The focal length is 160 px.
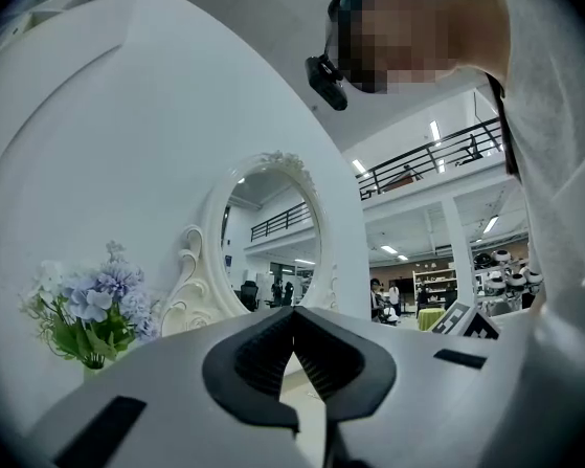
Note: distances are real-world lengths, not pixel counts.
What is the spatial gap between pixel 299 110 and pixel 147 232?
1.234 meters

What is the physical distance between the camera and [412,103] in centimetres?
268.9

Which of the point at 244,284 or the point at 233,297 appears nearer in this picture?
the point at 233,297

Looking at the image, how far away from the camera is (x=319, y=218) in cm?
74.1

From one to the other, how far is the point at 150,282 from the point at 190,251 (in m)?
0.124

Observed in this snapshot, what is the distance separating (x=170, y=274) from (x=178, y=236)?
98 mm

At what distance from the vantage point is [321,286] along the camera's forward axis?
653mm

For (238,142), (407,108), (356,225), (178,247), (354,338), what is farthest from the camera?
(407,108)

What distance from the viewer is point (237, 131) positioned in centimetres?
53.3

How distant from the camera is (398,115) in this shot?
10.249ft

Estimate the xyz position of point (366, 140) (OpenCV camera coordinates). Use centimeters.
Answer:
(223.4, -277.2, 403.3)

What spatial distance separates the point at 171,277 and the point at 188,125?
48.0cm

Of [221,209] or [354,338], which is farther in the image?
[221,209]

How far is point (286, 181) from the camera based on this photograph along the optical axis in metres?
0.695

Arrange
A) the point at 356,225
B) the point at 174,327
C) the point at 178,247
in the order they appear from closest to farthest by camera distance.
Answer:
the point at 174,327
the point at 178,247
the point at 356,225

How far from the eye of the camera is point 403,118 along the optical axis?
315.3 cm

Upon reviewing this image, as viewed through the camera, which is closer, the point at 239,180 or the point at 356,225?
the point at 239,180

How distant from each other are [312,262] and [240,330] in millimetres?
647

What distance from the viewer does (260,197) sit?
59.9 centimetres

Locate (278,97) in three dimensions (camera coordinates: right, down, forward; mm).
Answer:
(-87, -887, 826)

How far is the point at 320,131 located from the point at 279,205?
94.5 centimetres

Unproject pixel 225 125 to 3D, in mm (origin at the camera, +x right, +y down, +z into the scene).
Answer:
(-256, -415, 500)

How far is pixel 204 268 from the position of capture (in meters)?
0.360
